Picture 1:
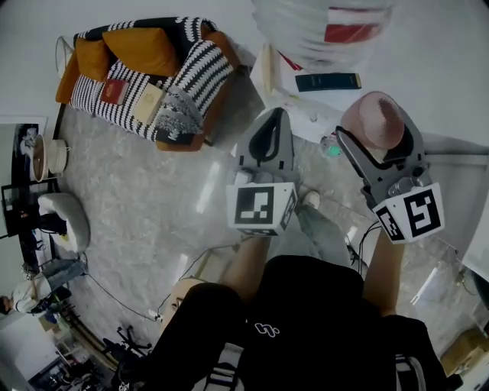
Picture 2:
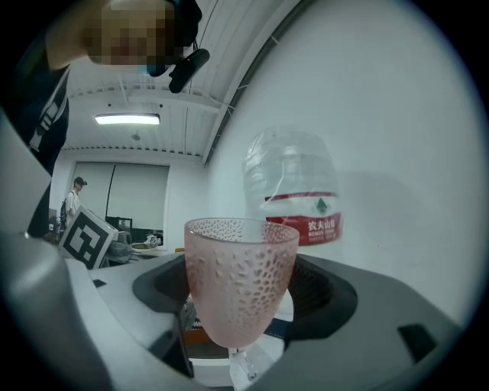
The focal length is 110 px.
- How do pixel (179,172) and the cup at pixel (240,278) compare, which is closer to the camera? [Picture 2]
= cup at pixel (240,278)
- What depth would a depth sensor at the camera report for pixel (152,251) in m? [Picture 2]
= 2.09
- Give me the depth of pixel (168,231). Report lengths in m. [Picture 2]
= 2.33
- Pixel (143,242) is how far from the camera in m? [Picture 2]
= 2.10
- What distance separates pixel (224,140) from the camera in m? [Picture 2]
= 1.53
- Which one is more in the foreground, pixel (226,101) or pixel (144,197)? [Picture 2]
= pixel (226,101)
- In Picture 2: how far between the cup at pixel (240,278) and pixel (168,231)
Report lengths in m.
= 2.97
